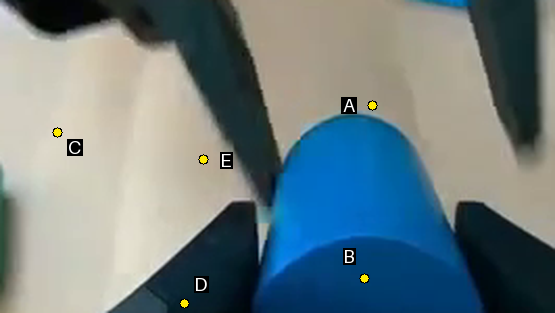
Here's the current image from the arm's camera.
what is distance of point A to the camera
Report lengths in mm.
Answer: 340 millimetres, roughly.
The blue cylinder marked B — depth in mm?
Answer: Depth: 76 millimetres.
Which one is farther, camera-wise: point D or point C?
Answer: Point C, I'd say.
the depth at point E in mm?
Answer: Roughly 322 millimetres.
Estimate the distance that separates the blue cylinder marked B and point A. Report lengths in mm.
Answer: Best guess: 269 millimetres.
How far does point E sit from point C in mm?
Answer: It's about 78 millimetres.
